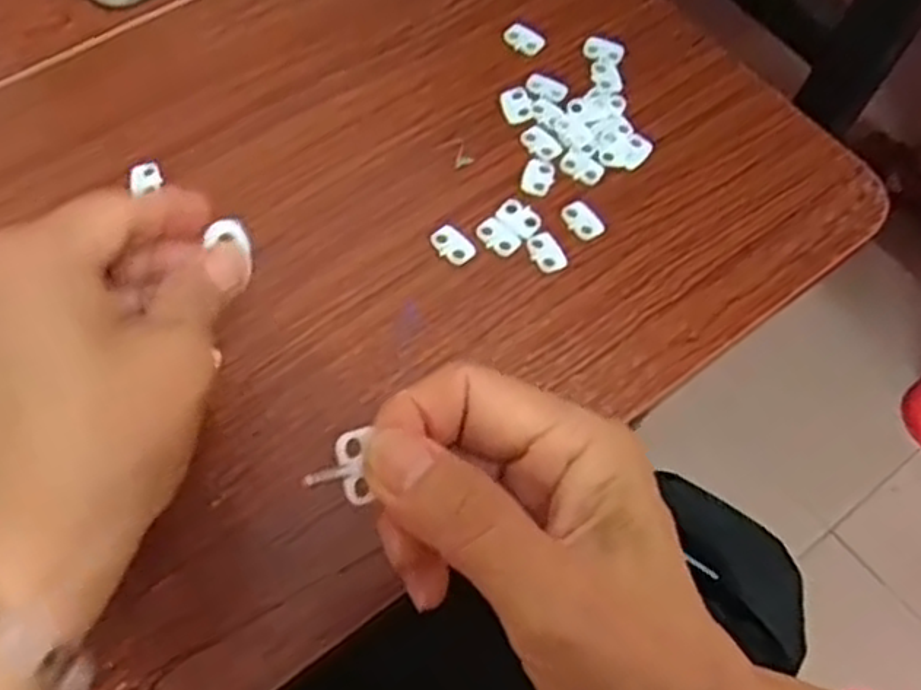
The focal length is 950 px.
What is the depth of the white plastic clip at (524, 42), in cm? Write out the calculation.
Endpoints: (507, 28), (540, 51)
Real size ≈ 1.9 cm
Apparent size = √((540 - 507)² + (51 - 28)²) = 40 px
Distance = focal length × real size / apparent size = 950 × 1.9 / 40 = 45.1 cm
